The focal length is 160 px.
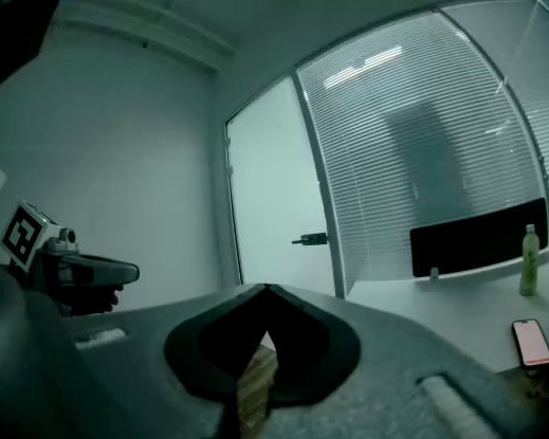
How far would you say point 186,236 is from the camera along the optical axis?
1370 millimetres

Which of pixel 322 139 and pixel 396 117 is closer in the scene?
pixel 396 117

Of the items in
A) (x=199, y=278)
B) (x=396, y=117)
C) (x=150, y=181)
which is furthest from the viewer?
(x=199, y=278)

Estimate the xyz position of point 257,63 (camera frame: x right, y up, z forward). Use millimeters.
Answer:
(-159, 1519, 1137)

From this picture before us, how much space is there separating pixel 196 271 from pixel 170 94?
1.971m

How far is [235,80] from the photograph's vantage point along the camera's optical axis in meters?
1.359

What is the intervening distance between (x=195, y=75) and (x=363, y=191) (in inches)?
97.98

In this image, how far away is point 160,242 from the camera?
119.4 cm

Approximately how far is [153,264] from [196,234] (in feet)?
1.544

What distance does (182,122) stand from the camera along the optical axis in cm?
140.7

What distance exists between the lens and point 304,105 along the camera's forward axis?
0.922 m

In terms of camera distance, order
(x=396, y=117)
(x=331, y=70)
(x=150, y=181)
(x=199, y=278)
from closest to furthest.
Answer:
(x=396, y=117)
(x=331, y=70)
(x=150, y=181)
(x=199, y=278)

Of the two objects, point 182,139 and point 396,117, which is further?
point 182,139

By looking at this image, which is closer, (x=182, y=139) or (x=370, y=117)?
(x=370, y=117)

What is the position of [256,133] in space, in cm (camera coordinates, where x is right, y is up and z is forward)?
(-15.3, 73.1, 123.5)

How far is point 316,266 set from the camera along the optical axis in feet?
3.204

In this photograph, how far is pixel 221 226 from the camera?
1549 mm

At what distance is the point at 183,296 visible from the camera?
4.152 feet

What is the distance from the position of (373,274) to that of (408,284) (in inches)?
7.28

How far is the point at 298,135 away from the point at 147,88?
1776 mm

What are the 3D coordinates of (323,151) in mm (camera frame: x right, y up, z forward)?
(298, 405, 887)

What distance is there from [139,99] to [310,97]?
5.592 feet

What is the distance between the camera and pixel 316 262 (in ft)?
3.198
